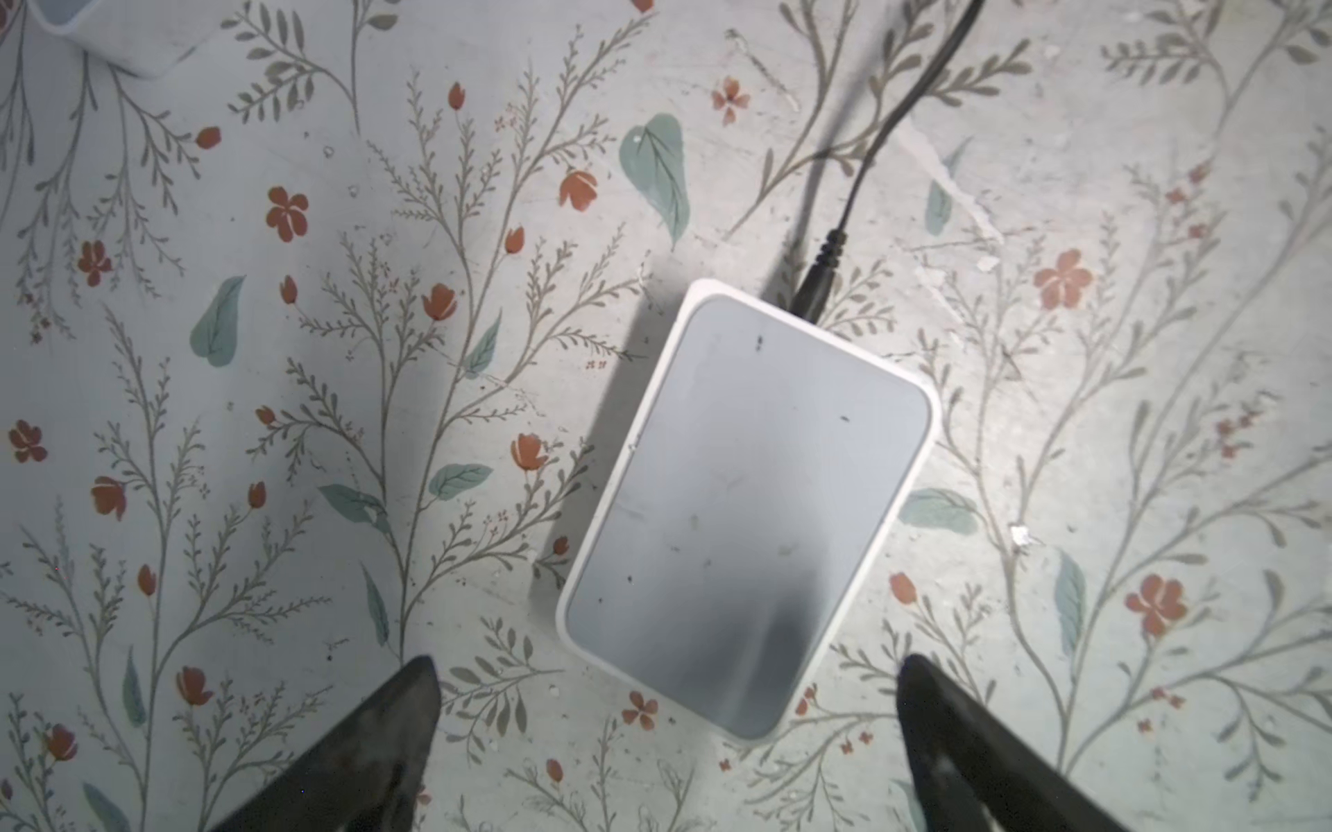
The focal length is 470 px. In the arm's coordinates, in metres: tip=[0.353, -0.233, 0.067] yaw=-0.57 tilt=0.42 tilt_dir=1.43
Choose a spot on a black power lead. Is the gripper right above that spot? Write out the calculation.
Black power lead: pixel (812, 299)
Spot straight below the gripper: (685, 603)
Gap right in the picture ≈ 0.033 m
Gap up in the picture ≈ 0.077 m
Picture right, in the arm's axes = (cos(yaw), sin(yaw)) = (cos(-0.57), sin(-0.57)) = (0.842, -0.540)
Picture up, in the arm's axes = (-sin(yaw), cos(yaw)) = (0.540, 0.842)
Move = gap right × picture right + gap up × picture up = 0.033 × (0.842, -0.540) + 0.077 × (0.540, 0.842) = (0.069, 0.047) m
Goal = tip + move = (0.353, -0.233) + (0.069, 0.047) = (0.422, -0.186) m
Distance to move = √(0.069² + 0.047²) = 0.083 m
Lined up (within 0.02 m)? 0.083 ≥ 0.02, so no
